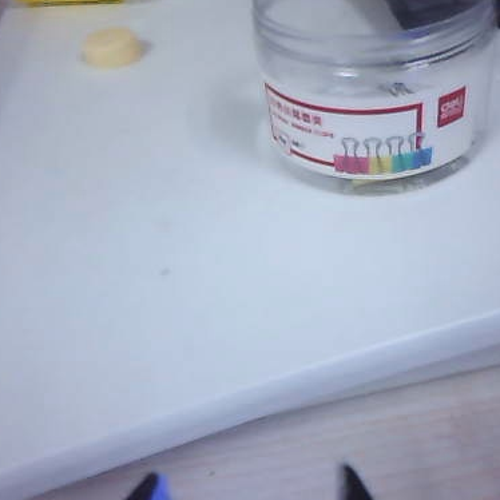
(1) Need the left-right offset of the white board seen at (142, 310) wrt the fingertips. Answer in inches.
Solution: left by 2.1
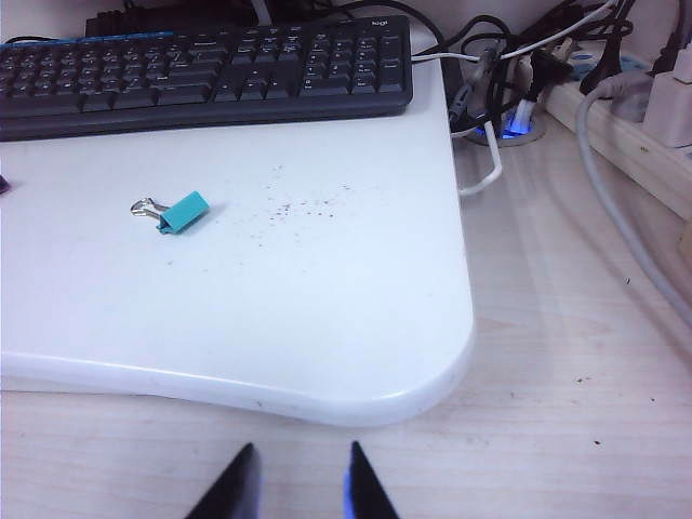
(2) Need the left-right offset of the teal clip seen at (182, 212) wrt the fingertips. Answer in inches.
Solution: left by 3.4
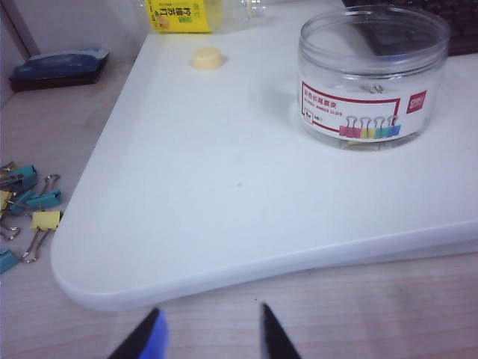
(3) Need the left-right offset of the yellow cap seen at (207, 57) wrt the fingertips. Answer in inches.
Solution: left by 1.4
